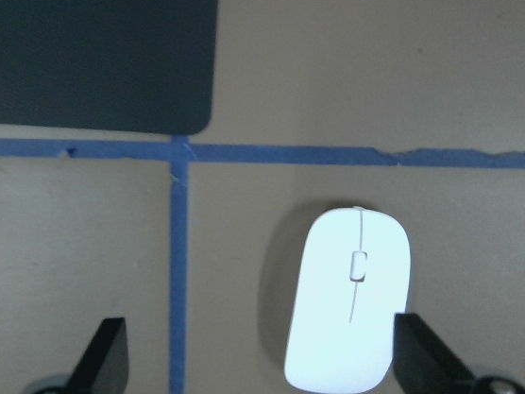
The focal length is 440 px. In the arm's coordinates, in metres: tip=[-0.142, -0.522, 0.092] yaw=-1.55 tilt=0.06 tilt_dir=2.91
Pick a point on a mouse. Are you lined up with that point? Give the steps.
Mouse: at (349, 299)
Spot straight below the gripper: (248, 245)
Offset right in the image ≈ 0.052 m
Offset up in the image ≈ -0.023 m
Image right, in the arm's axes = (cos(yaw), sin(yaw)) = (cos(-1.55), sin(-1.55)) = (0.021, -1.000)
Image up, in the arm's axes = (-sin(yaw), cos(yaw)) = (1.000, 0.021)
Move = offset right · image right + offset up · image up = 0.052 · (0.021, -1.000) + (-0.023) · (1.000, 0.021) = (-0.022, -0.052) m
Goal = tip + move = (-0.142, -0.522) + (-0.022, -0.052) = (-0.164, -0.574) m
Distance to move = √((-0.022)² + (-0.052)²) = 0.056 m
Lined up (within 0.02 m)? 0.056 ≥ 0.02, so no
